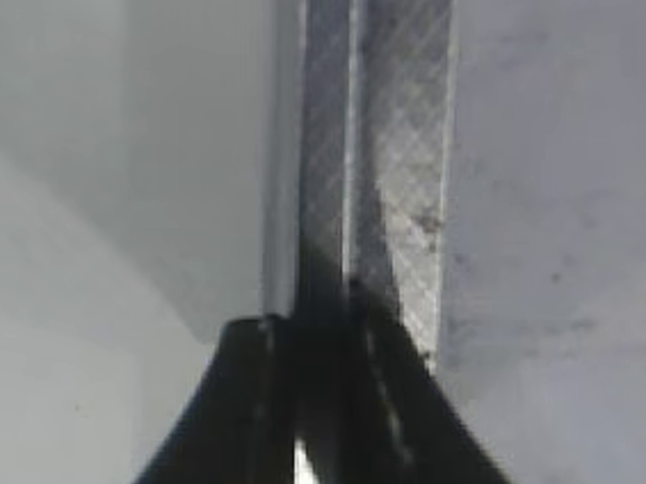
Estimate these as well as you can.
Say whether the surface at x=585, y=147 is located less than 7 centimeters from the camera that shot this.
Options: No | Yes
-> No
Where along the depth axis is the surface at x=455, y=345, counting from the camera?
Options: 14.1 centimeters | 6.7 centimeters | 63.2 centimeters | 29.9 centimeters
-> 14.1 centimeters
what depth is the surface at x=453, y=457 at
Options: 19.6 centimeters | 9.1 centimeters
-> 9.1 centimeters
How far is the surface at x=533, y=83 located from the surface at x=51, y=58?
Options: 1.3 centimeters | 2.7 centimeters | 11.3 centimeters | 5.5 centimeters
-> 5.5 centimeters
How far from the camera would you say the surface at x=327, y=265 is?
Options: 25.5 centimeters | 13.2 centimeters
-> 13.2 centimeters
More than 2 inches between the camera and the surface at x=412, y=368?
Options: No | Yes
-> Yes
